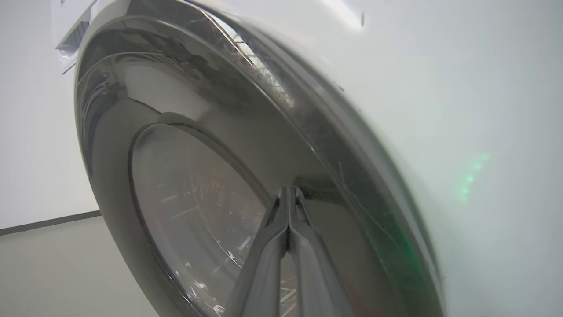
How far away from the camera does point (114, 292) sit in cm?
84.4

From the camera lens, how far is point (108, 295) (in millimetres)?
835
